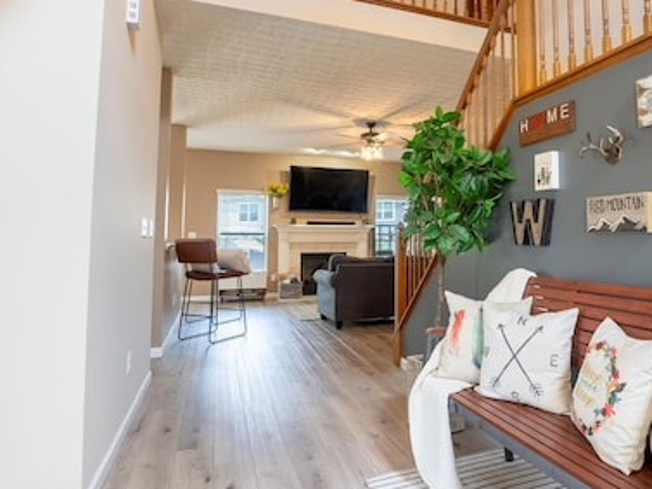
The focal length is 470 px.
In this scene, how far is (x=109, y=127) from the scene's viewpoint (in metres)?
2.25

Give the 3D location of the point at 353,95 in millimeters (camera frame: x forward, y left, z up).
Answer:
(5226, -334, 1680)

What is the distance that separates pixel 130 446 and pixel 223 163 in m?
6.72

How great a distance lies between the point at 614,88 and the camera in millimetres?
1832

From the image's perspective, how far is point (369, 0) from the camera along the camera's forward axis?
3675 mm

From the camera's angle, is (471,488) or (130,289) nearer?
(471,488)

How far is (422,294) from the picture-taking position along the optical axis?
375 cm

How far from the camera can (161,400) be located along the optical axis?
356 centimetres

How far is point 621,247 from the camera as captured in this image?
184cm

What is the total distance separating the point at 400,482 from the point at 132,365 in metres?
1.82

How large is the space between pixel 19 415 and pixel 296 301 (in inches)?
254

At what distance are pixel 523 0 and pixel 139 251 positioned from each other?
9.22ft

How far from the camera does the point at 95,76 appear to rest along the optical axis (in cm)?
203

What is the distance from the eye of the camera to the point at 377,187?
9.59 meters

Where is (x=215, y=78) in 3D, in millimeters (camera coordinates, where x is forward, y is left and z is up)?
(4901, 1063, 1679)

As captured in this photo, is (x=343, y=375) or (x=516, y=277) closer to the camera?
(x=516, y=277)

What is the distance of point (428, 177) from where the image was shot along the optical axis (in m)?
3.09

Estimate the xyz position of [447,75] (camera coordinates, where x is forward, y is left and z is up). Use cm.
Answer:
(447, -122, 170)

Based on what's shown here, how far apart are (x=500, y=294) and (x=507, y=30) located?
5.76 ft

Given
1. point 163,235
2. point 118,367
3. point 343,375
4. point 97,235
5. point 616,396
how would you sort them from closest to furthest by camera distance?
point 616,396 < point 97,235 < point 118,367 < point 343,375 < point 163,235

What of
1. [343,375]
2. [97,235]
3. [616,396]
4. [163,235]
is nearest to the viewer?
[616,396]

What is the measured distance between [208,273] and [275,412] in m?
2.58

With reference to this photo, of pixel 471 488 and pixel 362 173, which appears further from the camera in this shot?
pixel 362 173
